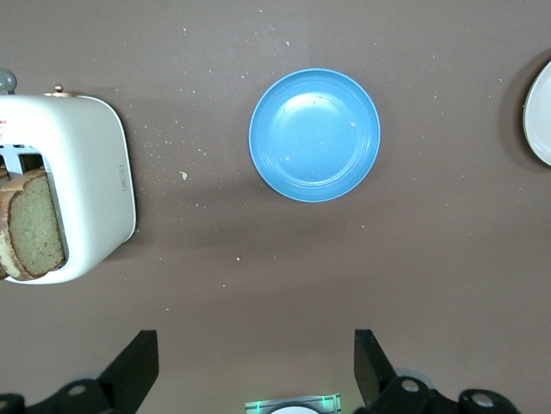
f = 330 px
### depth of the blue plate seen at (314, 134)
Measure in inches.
I'd say 20.4 inches.

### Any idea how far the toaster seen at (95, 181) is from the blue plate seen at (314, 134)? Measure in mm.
Roughly 314 millimeters in a straight line.

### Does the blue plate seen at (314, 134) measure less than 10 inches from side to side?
yes

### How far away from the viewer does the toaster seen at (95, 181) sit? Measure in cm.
Somewhere near 40.6 centimeters.

